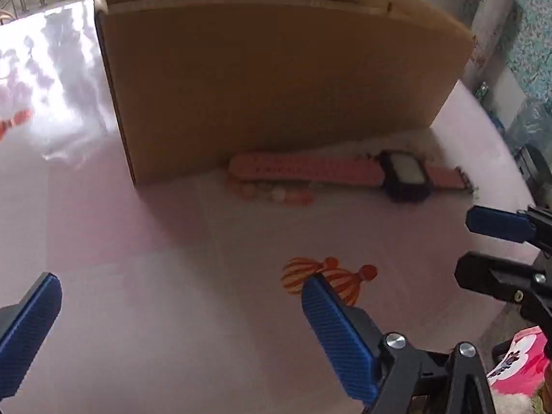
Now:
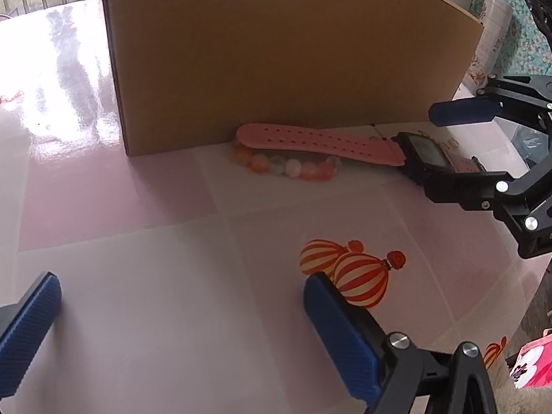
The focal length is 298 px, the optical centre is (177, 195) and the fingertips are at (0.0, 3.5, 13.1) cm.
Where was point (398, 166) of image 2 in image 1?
[377, 187]
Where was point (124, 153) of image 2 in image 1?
[132, 183]
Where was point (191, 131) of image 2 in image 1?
[189, 163]
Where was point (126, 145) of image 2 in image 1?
[133, 177]
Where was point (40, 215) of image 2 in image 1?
[59, 241]
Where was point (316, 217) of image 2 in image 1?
[297, 237]
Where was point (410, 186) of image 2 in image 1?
[387, 204]
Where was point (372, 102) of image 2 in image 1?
[358, 121]
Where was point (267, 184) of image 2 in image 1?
[255, 209]
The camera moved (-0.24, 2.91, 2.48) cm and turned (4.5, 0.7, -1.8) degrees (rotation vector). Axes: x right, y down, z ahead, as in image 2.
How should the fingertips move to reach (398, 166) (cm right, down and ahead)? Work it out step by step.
In image 1: (377, 187)
Lens distortion: too large to triangulate
Depth by eye ≈ 15.9 cm
Right of the camera ≈ 14.9 cm
Down from the camera ≈ -1.9 cm
Offset = (right, down, depth) - fingertips = (14.9, -1.9, 15.9) - (0.0, 3.5, 13.1) = (14.9, -5.4, 2.8) cm
If I closed now, would that point be between the fingertips? no
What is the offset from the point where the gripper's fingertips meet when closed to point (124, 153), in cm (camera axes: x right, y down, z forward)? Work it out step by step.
In image 1: (132, 183)
Lens distortion: small
Corrected for the turn = (132, 183) rotated by (-4.5, -0.7, 1.8) degrees = (128, 205)
Disparity in y = 205 - 153 = 52 px
Pixels from centre = 205 - 195 = 10 px
Depth = (focal length * move down - pixels from centre * move ahead) / disparity = (298 * 2.91 - 10 * 2.48) / 52 = (867.18 - 24.8) / 52 = 842.38 / 52 = 16.2 cm
Right of the camera = (x - centre x) * depth / focal length = (124 - 177) * 16.2 / 298 = -2.9 cm
Down from the camera = (y - centre y) * depth / focal length = (153 - 195) * 16.2 / 298 = -2.3 cm
Offset = (right, down, depth) - fingertips = (-2.9, -2.3, 16.2) - (0.0, 3.5, 13.1) = (-2.9, -5.8, 3.1) cm
If I closed now, would that point be between the fingertips? no
